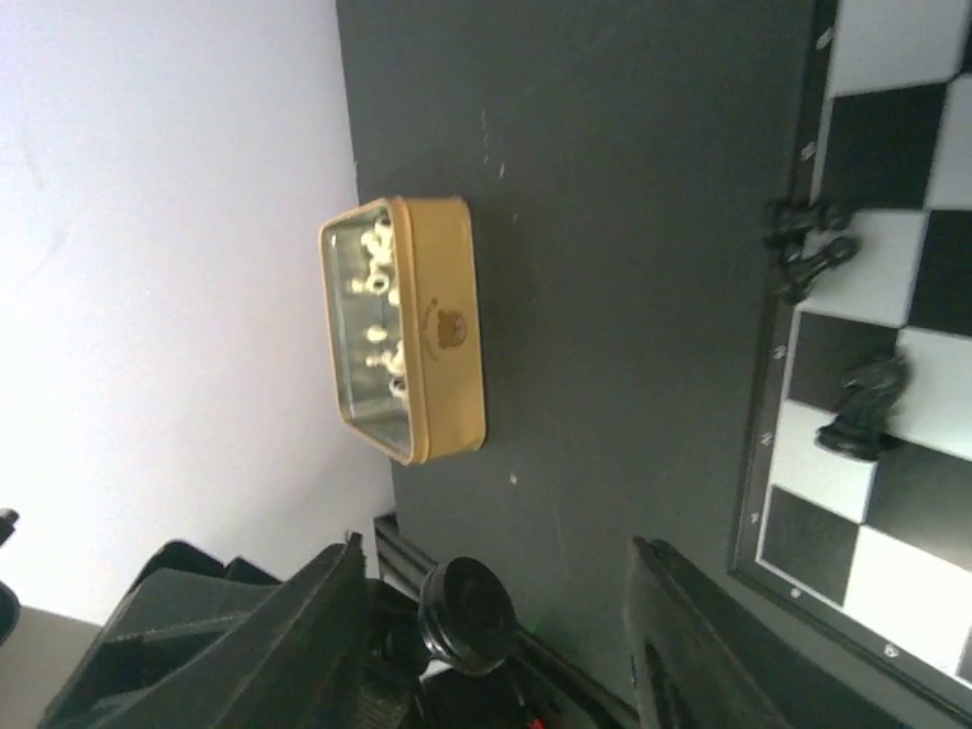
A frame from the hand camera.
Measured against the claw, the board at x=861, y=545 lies right.
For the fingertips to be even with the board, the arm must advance 7.2 centimetres.
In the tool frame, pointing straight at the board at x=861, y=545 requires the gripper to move down.
